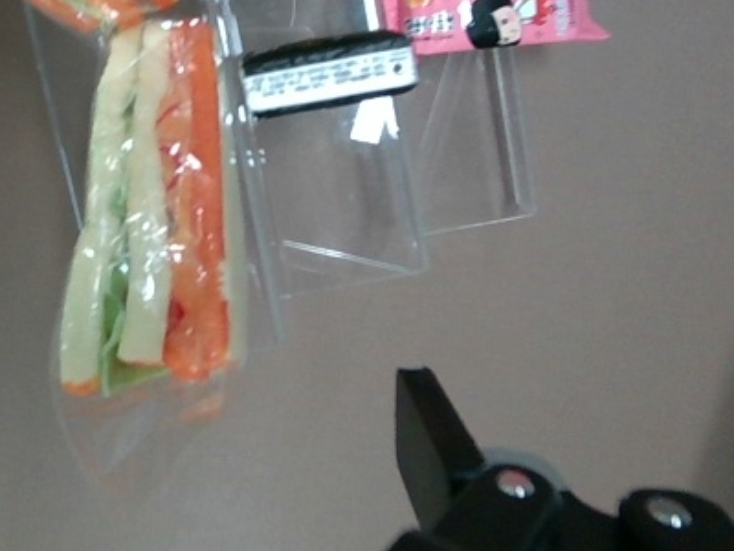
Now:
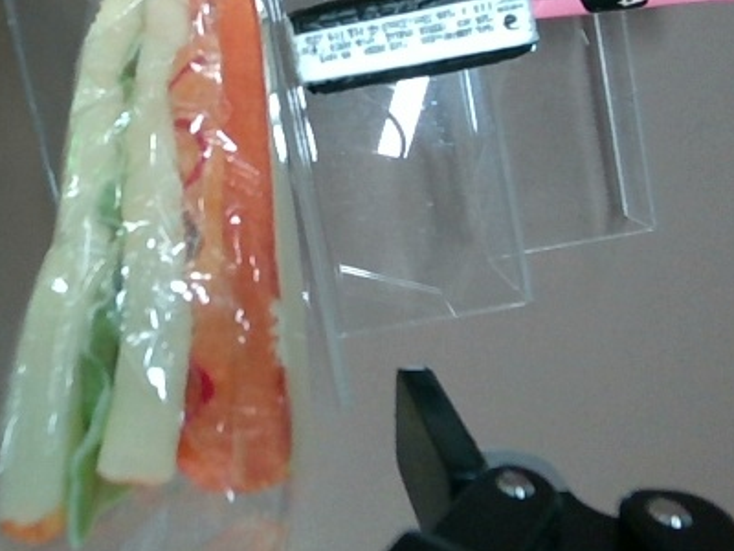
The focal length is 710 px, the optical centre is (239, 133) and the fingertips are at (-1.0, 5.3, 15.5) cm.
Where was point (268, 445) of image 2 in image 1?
[216, 343]
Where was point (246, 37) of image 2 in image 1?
[208, 89]
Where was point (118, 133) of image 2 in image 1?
[123, 155]
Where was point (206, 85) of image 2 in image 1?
[181, 123]
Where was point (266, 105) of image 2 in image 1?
[220, 136]
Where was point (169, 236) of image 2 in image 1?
[157, 222]
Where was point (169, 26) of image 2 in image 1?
[155, 80]
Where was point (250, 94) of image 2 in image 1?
[209, 129]
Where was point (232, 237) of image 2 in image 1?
[196, 222]
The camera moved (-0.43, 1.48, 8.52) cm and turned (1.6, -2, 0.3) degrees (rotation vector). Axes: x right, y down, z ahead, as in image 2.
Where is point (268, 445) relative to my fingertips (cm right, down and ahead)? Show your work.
In image 1: (216, 343)
Lens distortion: small
Corrected for the turn = (216, 343) rotated by (-1.6, 2, -0.3) degrees = (242, 365)
Shift in y = 365 - 445 = -80 px
Pixels from centre = 365 - 133 = 232 px
Depth = (focal length * move down - pixels from centre * move ahead) / shift = (710 * 1.48 - 232 * 8.52) / (-80) = (1050.8 - 1976.64) / (-80) = -925.84 / (-80) = 11.6 cm
Right of the camera = (x - centre x) * depth / focal length = (268 - 239) * 11.6 / 710 = 0.5 cm
Down from the camera = (y - centre y) * depth / focal length = (445 - 133) * 11.6 / 710 = 5.1 cm
Offset = (right, down, depth) - fingertips = (0.5, 5.1, 11.6) - (-1.0, 5.3, 15.5) = (1.5, -0.2, -3.9) cm
Between the fingers? maybe
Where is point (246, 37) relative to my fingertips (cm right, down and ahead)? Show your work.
In image 1: (208, 89)
Lens distortion: small
Corrected for the turn = (208, 89) rotated by (-1.6, 2, -0.3) degrees = (233, 109)
Shift in y = 109 - 37 = 72 px
Pixels from centre = 109 - 133 = -24 px
Depth = (focal length * move down - pixels from centre * move ahead) / shift = (710 * 1.48 - (-24) * 8.52) / 72 = (1050.8 - (-204.48)) / 72 = 1255.28 / 72 = 17.4 cm
Right of the camera = (x - centre x) * depth / focal length = (246 - 239) * 17.4 / 710 = 0.2 cm
Down from the camera = (y - centre y) * depth / focal length = (37 - 133) * 17.4 / 710 = -2.4 cm
Offset = (right, down, depth) - fingertips = (0.2, -2.4, 17.4) - (-1.0, 5.3, 15.5) = (1.2, -7.7, 1.9) cm
Between the fingers? no
